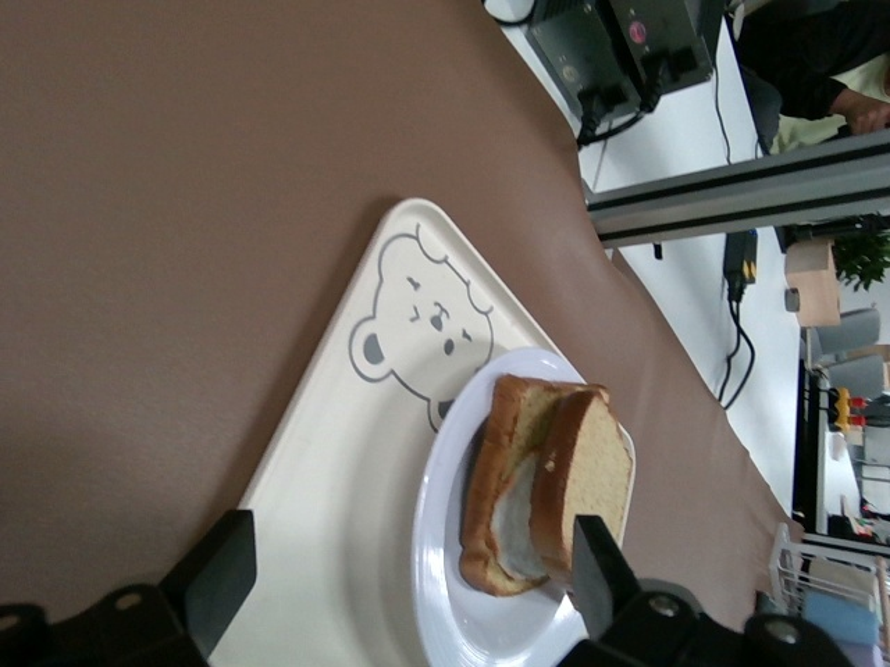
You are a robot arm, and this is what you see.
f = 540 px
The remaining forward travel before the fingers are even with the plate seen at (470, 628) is fifteen centimetres.
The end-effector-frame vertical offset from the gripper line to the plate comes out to thirteen centimetres down.
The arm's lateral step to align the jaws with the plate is two centimetres right.
